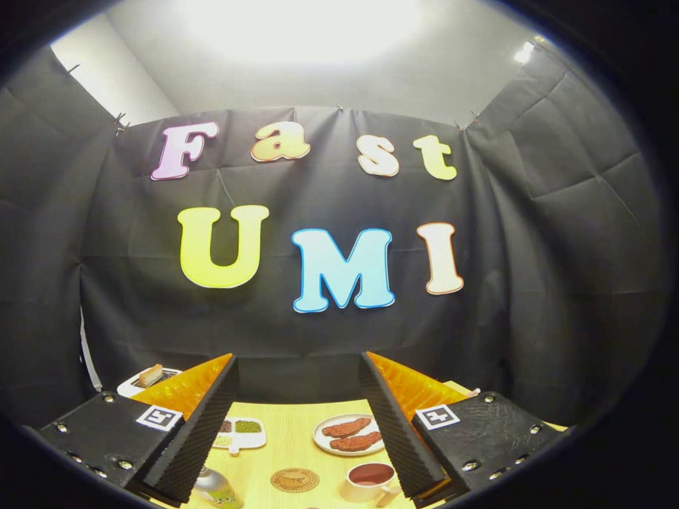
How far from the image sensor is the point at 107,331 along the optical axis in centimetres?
55.9

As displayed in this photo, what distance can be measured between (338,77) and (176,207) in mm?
1604

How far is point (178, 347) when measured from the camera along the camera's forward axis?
2.067 feet

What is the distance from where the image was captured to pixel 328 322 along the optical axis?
753mm

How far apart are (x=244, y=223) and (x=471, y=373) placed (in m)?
1.119

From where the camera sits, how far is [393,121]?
40.32 inches

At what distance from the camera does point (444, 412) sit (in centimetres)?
7.1

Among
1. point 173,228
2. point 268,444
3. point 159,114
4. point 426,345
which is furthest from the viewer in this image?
point 159,114

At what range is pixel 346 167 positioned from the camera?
89.2 centimetres

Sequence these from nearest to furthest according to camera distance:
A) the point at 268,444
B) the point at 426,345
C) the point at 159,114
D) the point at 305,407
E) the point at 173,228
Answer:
the point at 268,444, the point at 305,407, the point at 173,228, the point at 426,345, the point at 159,114

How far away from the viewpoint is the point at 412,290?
84.0 centimetres

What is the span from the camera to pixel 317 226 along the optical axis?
31.97 inches

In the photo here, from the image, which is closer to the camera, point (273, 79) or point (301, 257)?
point (301, 257)

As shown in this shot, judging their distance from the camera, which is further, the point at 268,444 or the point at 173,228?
the point at 173,228

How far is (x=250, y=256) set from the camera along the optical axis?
2.431 feet

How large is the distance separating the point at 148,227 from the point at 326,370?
0.831 metres

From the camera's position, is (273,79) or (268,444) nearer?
(268,444)

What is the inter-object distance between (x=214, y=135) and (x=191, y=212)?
0.411 m

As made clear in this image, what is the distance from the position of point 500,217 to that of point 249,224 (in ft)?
3.323

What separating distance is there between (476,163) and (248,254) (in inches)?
44.03

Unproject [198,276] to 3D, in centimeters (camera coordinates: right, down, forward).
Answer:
(-44.2, 7.8, 69.0)

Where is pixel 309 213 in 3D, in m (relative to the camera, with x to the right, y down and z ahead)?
(-0.097, -0.159, 0.817)

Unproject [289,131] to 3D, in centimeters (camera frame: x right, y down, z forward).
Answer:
(-18.6, -58.1, 88.8)
